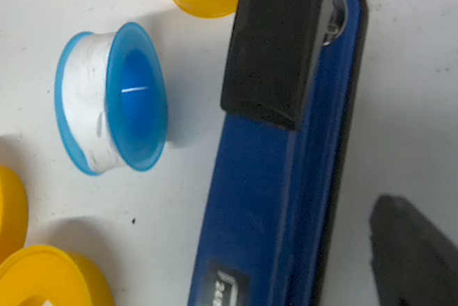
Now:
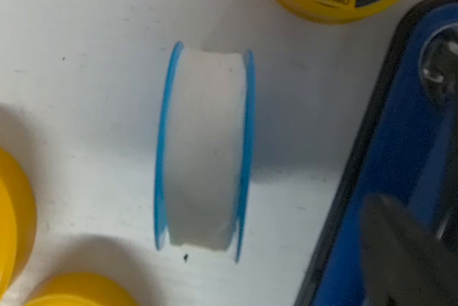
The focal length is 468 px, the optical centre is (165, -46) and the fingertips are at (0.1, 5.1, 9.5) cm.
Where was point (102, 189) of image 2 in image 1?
[73, 181]
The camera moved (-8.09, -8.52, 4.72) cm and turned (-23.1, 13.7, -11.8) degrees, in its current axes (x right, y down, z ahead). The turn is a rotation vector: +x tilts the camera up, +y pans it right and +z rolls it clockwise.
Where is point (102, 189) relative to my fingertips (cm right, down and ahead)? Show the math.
In image 1: (73, 181)
Lens distortion: small
Corrected for the turn = (73, 181) rotated by (23.1, -13.7, 11.8) degrees = (-63, -47)
Disparity in y = -47 - 189 = -236 px
Pixels from centre = -47 - (-46) = -1 px
Depth = (focal length × move down - pixels from centre × move ahead) / disparity = (468 × (-8.52) - (-1) × 4.72) / (-236) = (-3987.36 - (-4.72)) / (-236) = -3982.64 / (-236) = 16.9 cm
Right of the camera ≈ -2.3 cm
Down from the camera ≈ 7.9 cm
From the fingertips = (right, down, depth) - fingertips = (-2.3, 7.9, 16.9) - (0.1, 5.1, 9.5) = (-2.4, 2.8, 7.4) cm
Between the fingers? no
